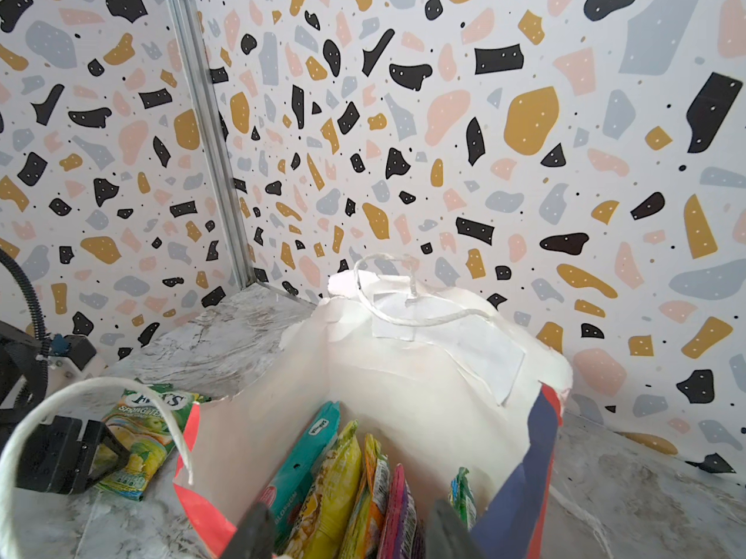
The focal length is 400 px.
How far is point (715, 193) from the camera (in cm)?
36.0
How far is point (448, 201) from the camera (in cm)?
53.2
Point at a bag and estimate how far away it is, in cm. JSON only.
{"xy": [415, 337], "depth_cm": 31.0}
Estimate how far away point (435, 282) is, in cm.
59.8
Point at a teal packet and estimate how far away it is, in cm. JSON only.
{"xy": [290, 484], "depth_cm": 31.5}
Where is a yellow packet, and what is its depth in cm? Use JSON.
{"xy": [318, 534], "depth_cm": 28.0}
